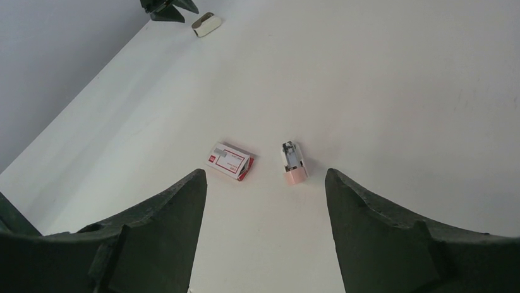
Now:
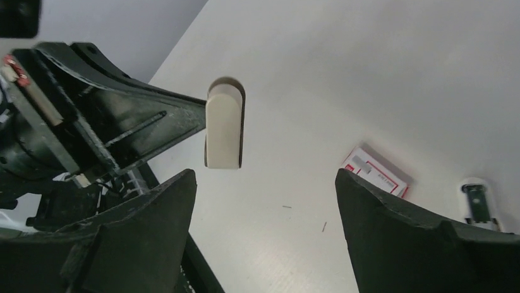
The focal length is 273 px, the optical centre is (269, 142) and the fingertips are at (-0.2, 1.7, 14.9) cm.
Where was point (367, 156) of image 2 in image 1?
[224, 146]
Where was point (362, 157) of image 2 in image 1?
[220, 148]
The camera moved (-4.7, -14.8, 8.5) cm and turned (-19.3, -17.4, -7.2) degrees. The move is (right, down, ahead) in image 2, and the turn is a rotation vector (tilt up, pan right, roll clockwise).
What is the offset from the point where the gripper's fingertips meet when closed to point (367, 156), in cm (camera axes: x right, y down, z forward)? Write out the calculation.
In image 1: (224, 146)
Lens distortion: small
Corrected for the turn = (224, 146) rotated by (19.3, 17.4, 7.2) degrees = (314, 50)
Shift in y = 50 - 156 = -106 px
Pixels from centre = 50 - 142 = -92 px
Depth = (focal length * move down - pixels from centre * move ahead) / shift = (273 * (-14.8) - (-92) * 8.5) / (-106) = (-4040.4 - (-782)) / (-106) = -3258.4 / (-106) = 30.7 cm
Right of the camera = (x - centre x) * depth / focal length = (367 - 269) * 30.7 / 273 = 11.0 cm
Down from the camera = (y - centre y) * depth / focal length = (156 - 142) * 30.7 / 273 = 1.6 cm
Offset = (right, down, depth) - fingertips = (11.0, 1.6, 30.7) - (-0.2, 1.7, 14.9) = (11.2, -0.1, 15.8) cm
Would closing now pinch that exact spot? no
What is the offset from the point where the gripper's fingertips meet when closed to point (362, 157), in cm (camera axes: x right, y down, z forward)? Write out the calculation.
In image 1: (220, 148)
Lens distortion: small
Corrected for the turn = (220, 148) rotated by (19.3, 17.4, 7.2) degrees = (310, 52)
Shift in y = 52 - 157 = -105 px
Pixels from centre = 52 - 142 = -90 px
Depth = (focal length * move down - pixels from centre * move ahead) / shift = (273 * (-14.8) - (-90) * 8.5) / (-105) = (-4040.4 - (-765)) / (-105) = -3275.4 / (-105) = 31.2 cm
Right of the camera = (x - centre x) * depth / focal length = (362 - 269) * 31.2 / 273 = 10.6 cm
Down from the camera = (y - centre y) * depth / focal length = (157 - 142) * 31.2 / 273 = 1.7 cm
Offset = (right, down, depth) - fingertips = (10.6, 1.7, 31.2) - (-0.2, 1.7, 14.9) = (10.8, 0.0, 16.3) cm
Would closing now pinch that exact spot? no
